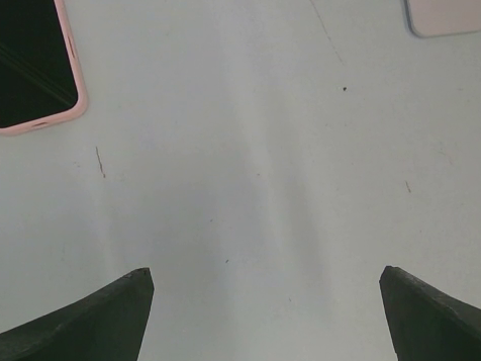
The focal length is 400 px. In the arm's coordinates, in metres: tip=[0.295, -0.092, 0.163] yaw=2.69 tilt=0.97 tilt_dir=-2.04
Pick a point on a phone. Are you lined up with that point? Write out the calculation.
Phone: pixel (17, 39)
Going straight down, the gripper lands at: (265, 267)
Gap right in the picture ≈ -0.186 m
Gap up in the picture ≈ 0.172 m
Picture right, in the arm's axes = (cos(yaw), sin(yaw)) = (cos(2.69), sin(2.69)) = (-0.900, 0.436)
Picture up, in the arm's axes = (-sin(yaw), cos(yaw)) = (-0.436, -0.900)
Move = gap right * picture right + gap up * picture up = -0.186 * (-0.900, 0.436) + 0.172 * (-0.436, -0.900) = (0.092, -0.236) m
New position = tip + move = (0.295, -0.092) + (0.092, -0.236) = (0.387, -0.328) m
Length of the move = sqrt(0.092^2 + (-0.236)^2) = 0.253 m
Lined up (within 0.02 m)? 0.253 >= 0.02, so no
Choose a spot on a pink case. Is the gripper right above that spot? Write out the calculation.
Pink case: pixel (76, 111)
Going straight down, the gripper lands at: (265, 267)
Gap right in the picture ≈ -0.142 m
Gap up in the picture ≈ 0.118 m
Picture right, in the arm's axes = (cos(yaw), sin(yaw)) = (cos(2.69), sin(2.69)) = (-0.900, 0.436)
Picture up, in the arm's axes = (-sin(yaw), cos(yaw)) = (-0.436, -0.900)
Move = gap right * picture right + gap up * picture up = -0.142 * (-0.900, 0.436) + 0.118 * (-0.436, -0.900) = (0.076, -0.168) m
New position = tip + move = (0.295, -0.092) + (0.076, -0.168) = (0.371, -0.260) m
Length of the move = sqrt(0.076^2 + (-0.168)^2) = 0.184 m
Lined up (within 0.02 m)? 0.184 >= 0.02, so no
